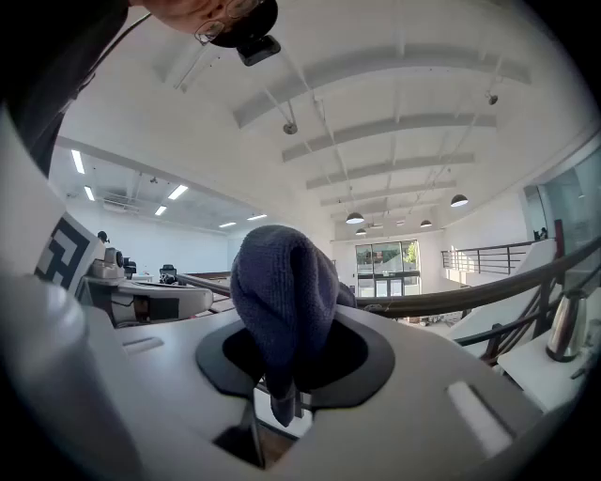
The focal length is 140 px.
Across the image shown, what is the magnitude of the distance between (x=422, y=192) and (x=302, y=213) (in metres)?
4.465

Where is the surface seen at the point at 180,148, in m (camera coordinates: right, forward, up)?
(-1.487, 1.275, 1.083)

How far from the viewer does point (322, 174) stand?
4.024m

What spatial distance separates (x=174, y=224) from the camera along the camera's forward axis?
4.888m

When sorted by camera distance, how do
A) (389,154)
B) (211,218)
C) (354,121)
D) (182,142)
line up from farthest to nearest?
(211,218)
(389,154)
(354,121)
(182,142)

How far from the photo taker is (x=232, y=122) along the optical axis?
1.920 m

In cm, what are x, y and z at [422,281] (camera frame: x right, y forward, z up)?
(574.8, 529.4, -214.9)

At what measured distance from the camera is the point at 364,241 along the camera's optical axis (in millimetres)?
6487

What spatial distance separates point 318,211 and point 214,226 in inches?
197.14

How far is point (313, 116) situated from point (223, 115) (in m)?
1.557

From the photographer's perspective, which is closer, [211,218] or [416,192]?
[416,192]

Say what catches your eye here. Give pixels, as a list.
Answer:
- cloth (283, 301)
- handrail (470, 297)

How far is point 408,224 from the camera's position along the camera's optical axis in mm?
5620

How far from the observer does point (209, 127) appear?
159.0 cm

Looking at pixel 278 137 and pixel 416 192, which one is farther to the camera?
pixel 416 192

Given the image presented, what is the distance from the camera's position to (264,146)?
2.679 meters

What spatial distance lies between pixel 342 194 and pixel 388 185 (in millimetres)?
1656

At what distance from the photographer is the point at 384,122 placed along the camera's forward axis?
2.111 meters
